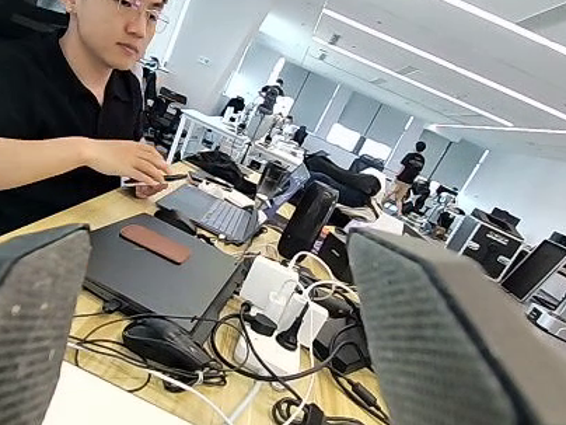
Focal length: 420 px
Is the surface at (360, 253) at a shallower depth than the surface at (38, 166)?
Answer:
Yes
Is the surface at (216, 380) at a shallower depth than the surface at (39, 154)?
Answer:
Yes
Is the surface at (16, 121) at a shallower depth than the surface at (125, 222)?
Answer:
Yes
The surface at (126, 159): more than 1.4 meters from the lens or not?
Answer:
No
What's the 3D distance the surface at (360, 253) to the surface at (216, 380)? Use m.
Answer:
0.468
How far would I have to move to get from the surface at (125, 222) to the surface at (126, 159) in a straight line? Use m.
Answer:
0.135
